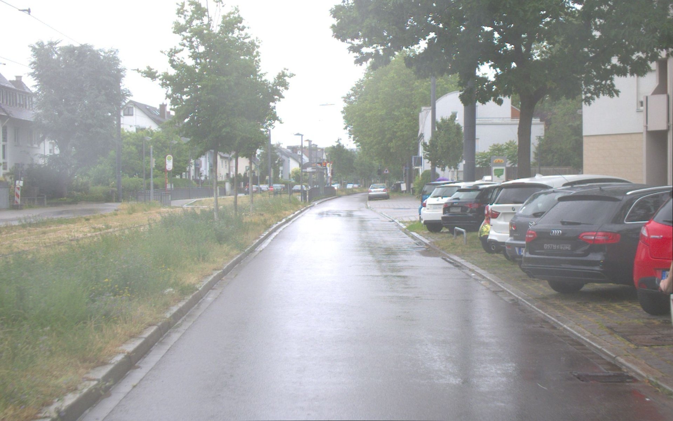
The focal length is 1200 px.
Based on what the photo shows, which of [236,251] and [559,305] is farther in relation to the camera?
[236,251]

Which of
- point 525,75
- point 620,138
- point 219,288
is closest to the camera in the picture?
point 219,288

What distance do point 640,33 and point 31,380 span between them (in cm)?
2054

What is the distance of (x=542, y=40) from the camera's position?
29104 mm

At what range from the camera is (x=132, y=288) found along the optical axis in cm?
1335

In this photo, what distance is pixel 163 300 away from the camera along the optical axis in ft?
43.5

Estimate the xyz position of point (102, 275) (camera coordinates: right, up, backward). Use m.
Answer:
(-2.34, -0.69, -12.09)

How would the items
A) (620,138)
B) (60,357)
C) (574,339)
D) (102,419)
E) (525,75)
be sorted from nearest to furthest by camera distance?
1. (102,419)
2. (60,357)
3. (574,339)
4. (525,75)
5. (620,138)

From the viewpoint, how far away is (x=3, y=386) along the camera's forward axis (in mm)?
7826

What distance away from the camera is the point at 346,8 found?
97.7ft

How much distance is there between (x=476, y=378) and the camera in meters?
9.97

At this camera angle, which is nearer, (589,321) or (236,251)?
(589,321)

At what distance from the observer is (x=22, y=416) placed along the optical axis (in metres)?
7.14

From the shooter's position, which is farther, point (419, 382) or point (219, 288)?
point (219, 288)

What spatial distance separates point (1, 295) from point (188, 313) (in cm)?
326

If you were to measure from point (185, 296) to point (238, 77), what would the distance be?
15.8 m

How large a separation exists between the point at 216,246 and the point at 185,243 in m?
0.72

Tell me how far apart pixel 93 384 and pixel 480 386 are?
2945 millimetres

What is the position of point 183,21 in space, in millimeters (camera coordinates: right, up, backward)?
(-3648, 4430, -29102)

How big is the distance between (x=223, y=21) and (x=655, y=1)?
33.9 ft

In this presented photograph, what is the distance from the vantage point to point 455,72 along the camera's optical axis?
29.9m

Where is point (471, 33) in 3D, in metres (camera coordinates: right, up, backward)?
(3.30, 4.10, -28.80)

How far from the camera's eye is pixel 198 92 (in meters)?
29.0
